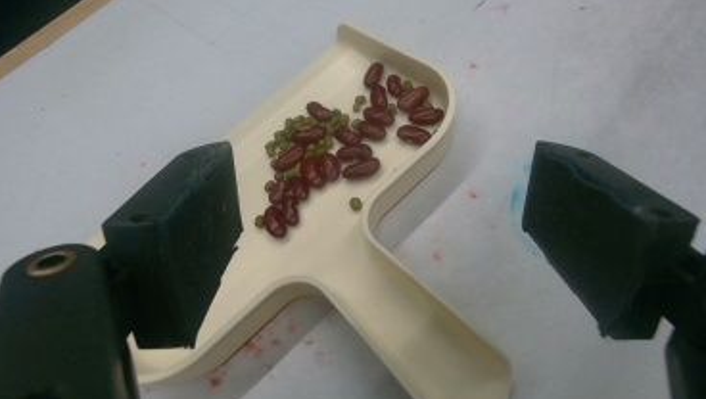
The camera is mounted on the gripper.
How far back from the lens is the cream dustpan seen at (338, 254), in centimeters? around 16.3 cm
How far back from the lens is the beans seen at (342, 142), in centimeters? around 18.9 cm
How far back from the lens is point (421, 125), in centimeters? around 18.2 cm
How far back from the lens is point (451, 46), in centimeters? around 20.7 cm
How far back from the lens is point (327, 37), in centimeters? around 23.9 cm
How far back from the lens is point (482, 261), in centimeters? around 14.6 cm
